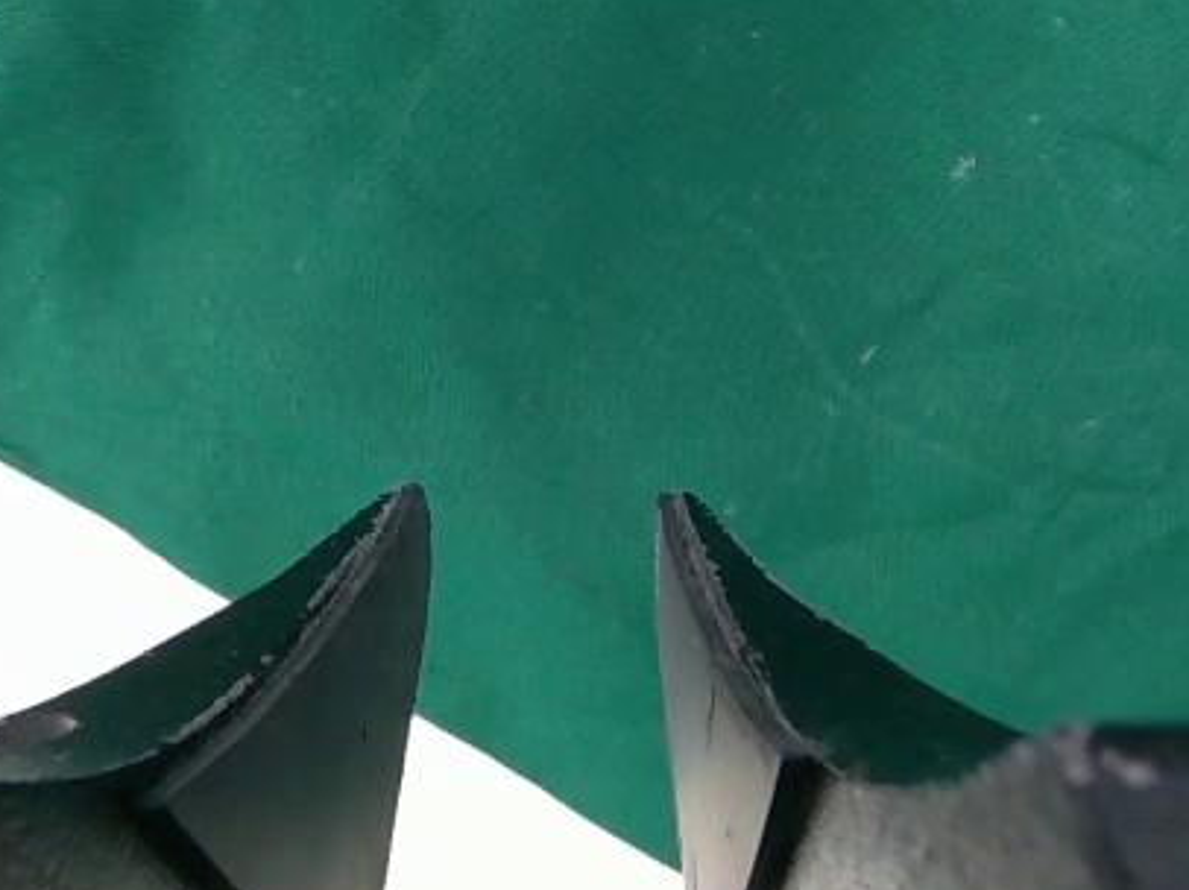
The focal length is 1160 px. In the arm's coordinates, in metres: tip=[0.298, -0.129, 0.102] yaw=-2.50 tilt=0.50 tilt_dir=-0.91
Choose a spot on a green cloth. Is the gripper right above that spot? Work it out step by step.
Green cloth: pixel (552, 92)
Spot straight below the gripper: (568, 305)
Gap right in the image ≈ -0.002 m
Gap up in the image ≈ 0.042 m
Image right, in the arm's axes = (cos(yaw), sin(yaw)) = (cos(-2.50), sin(-2.50)) = (-0.801, -0.598)
Image up, in the arm's axes = (-sin(yaw), cos(yaw)) = (0.598, -0.801)
Move = gap right * image right + gap up * image up = -0.002 * (-0.801, -0.598) + 0.042 * (0.598, -0.801) = (0.027, -0.032) m
New position = tip + move = (0.298, -0.129) + (0.027, -0.032) = (0.325, -0.161) m
Length of the move = sqrt(0.027^2 + (-0.032)^2) = 0.042 m
Lined up (within 0.02 m)? 0.042 >= 0.02, so no
